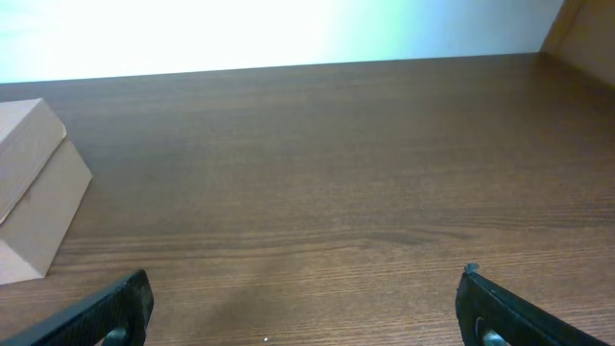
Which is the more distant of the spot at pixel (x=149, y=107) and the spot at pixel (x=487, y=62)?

the spot at pixel (x=487, y=62)

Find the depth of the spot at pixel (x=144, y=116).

46.3 centimeters

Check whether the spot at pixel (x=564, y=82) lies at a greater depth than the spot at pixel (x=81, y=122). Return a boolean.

true

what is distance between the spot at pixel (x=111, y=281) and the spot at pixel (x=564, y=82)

70.6 centimeters

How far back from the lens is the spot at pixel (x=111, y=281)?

25.9 centimeters

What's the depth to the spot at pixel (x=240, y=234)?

29.3 centimeters

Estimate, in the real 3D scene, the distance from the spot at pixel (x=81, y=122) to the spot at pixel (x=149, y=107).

9.6 centimeters

